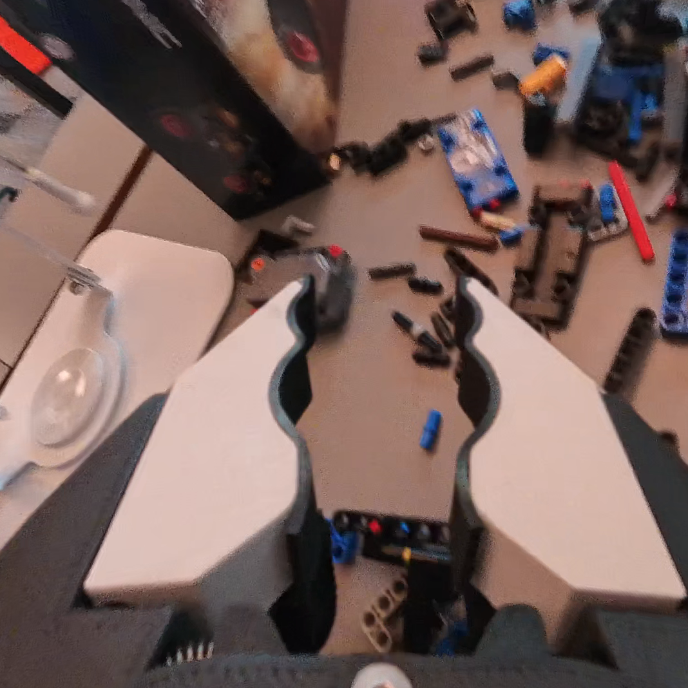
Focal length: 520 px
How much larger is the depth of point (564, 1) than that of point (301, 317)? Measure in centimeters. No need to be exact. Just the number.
13

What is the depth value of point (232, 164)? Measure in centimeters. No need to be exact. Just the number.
28

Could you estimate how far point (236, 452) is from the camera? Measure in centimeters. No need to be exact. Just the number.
8

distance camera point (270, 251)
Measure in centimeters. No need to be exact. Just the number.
30

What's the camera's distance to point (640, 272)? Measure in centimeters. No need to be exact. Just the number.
19

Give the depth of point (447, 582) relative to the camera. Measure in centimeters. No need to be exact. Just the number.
17

